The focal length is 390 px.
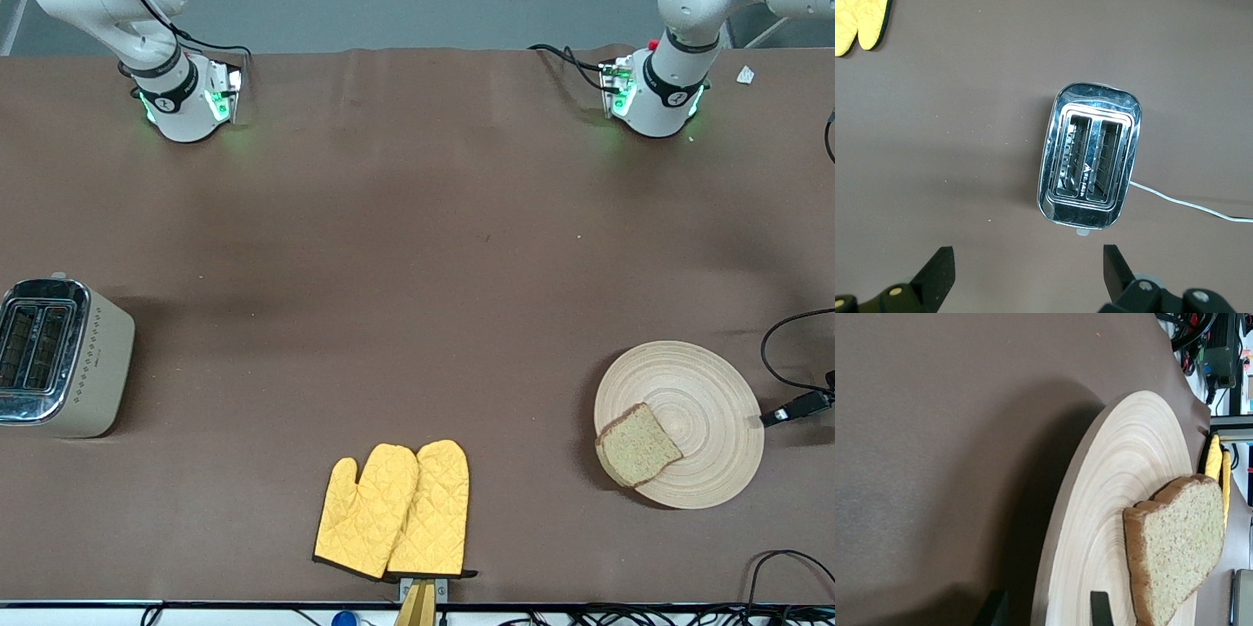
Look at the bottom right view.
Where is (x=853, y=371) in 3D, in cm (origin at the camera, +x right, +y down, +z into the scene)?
(-6.4, -3.3, 13.6)

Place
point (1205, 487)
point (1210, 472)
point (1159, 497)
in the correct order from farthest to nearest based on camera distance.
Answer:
point (1210, 472)
point (1205, 487)
point (1159, 497)

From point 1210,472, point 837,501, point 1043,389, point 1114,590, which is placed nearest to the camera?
point 837,501

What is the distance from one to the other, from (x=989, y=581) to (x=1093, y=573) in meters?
0.091

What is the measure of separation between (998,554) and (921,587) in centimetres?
4.8

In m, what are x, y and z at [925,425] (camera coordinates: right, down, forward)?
(-0.048, -0.018, 0.162)

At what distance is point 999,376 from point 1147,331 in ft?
0.889

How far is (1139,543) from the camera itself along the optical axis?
30.3 cm

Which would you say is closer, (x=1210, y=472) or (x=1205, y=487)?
(x=1205, y=487)

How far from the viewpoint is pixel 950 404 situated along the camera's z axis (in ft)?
0.569

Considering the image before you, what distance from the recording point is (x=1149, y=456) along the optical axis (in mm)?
318

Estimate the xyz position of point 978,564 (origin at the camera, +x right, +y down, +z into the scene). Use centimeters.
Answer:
(-3.1, 4.5, 18.7)

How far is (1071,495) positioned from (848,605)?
10.1 cm

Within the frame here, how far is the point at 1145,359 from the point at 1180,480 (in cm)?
13.8

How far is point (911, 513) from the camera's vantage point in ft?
0.510

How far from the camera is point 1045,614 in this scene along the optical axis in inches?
6.26

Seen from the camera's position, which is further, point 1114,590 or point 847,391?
point 1114,590

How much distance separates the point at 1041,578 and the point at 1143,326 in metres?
0.322

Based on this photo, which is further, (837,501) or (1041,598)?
(1041,598)

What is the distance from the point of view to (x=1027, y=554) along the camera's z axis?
22.1 cm

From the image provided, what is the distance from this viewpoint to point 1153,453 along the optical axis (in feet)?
1.056

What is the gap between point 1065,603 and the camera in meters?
0.217

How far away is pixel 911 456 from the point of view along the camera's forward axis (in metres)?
0.155
